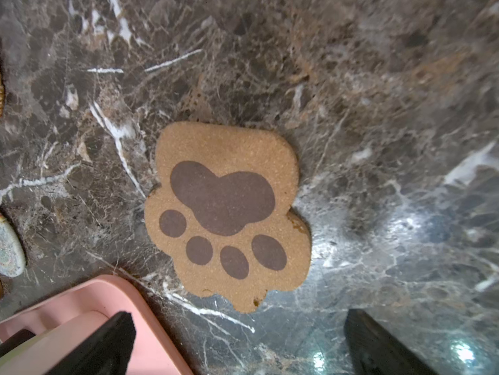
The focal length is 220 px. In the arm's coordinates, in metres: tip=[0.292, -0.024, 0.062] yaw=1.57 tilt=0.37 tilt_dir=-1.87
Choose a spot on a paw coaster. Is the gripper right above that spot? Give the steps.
Paw coaster: pixel (225, 215)
Spot straight below the gripper: (267, 256)
Error right in the picture ~ -0.028 m
Error up in the picture ~ 0.022 m
Picture right, in the arm's axes = (cos(yaw), sin(yaw)) = (cos(1.57), sin(1.57)) = (0.001, 1.000)
Picture up, in the arm's axes = (-sin(yaw), cos(yaw)) = (-1.000, 0.001)
Move = error right * picture right + error up * picture up = -0.028 * (0.001, 1.000) + 0.022 * (-1.000, 0.001) = (-0.022, -0.028) m
Goal = tip + move = (0.292, -0.024) + (-0.022, -0.028) = (0.270, -0.052) m
Length of the move = sqrt((-0.022)**2 + (-0.028)**2) = 0.036 m
Lined up (within 0.02 m)? 0.036 >= 0.02, so no
